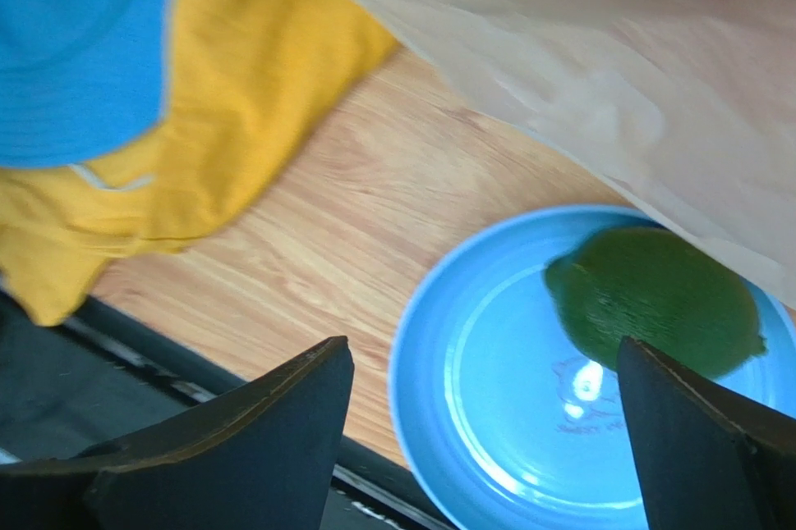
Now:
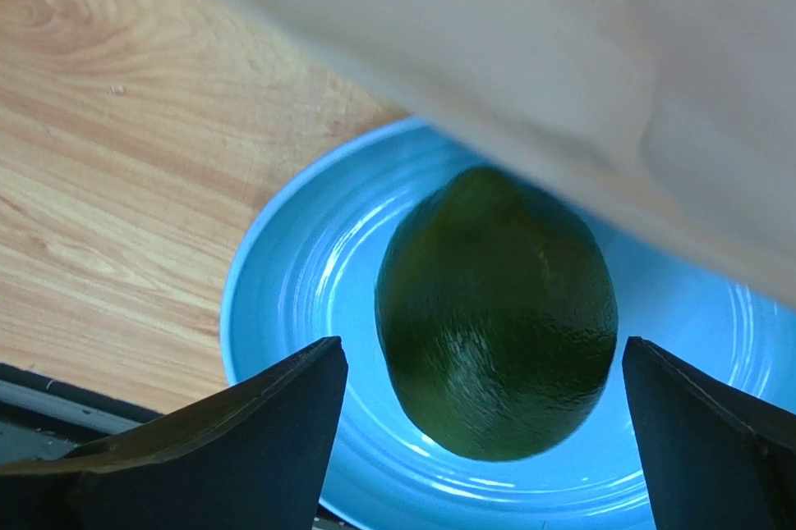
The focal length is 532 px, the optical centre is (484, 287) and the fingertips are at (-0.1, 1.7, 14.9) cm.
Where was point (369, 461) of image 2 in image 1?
[464, 470]
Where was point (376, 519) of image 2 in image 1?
[466, 519]
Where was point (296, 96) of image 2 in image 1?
[468, 200]
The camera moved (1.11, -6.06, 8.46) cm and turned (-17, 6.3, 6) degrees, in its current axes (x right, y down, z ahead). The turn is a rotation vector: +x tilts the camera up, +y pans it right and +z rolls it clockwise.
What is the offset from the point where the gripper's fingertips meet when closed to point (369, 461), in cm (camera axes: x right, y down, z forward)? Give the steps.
Match in image 1: (464, 470)
Lens distortion: small
Without the rotation = (464, 470) rotated by (17, -6.3, -6) degrees = (418, 310)
Parallax in y = 310 - 461 = -151 px
Pixels from centre = 310 - 287 = 23 px
Depth = (focal length × move down - pixels from centre × move ahead) / parallax = (532 × (-6.06) - 23 × 8.46) / (-151) = (-3223.92 - 194.58) / (-151) = -3418.5 / (-151) = 22.6 cm
Right of the camera = (x - centre x) × depth / focal length = (369 - 484) × 22.6 / 532 = -4.9 cm
Down from the camera = (y - centre y) × depth / focal length = (461 - 287) × 22.6 / 532 = 7.4 cm
From the fingertips = (right, down, depth) - fingertips = (-4.9, 7.4, 22.6) - (-0.1, 1.7, 14.9) = (-4.8, 5.7, 7.7) cm
Is that point where the fingertips would close? no
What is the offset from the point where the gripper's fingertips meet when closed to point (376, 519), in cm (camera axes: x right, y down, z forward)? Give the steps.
Match in image 1: (466, 519)
Lens distortion: small
Without the rotation = (466, 519) rotated by (17, -6.3, -6) degrees = (425, 353)
Parallax in y = 353 - 519 = -166 px
Pixels from centre = 353 - 287 = 66 px
Depth = (focal length × move down - pixels from centre × move ahead) / parallax = (532 × (-6.06) - 66 × 8.46) / (-166) = (-3223.92 - 558.36) / (-166) = -3782.28 / (-166) = 22.8 cm
Right of the camera ≈ -4.7 cm
Down from the camera ≈ 10.1 cm
From the fingertips = (right, down, depth) - fingertips = (-4.7, 10.1, 22.8) - (-0.1, 1.7, 14.9) = (-4.6, 8.4, 7.9) cm
Is that point where the fingertips would close? no
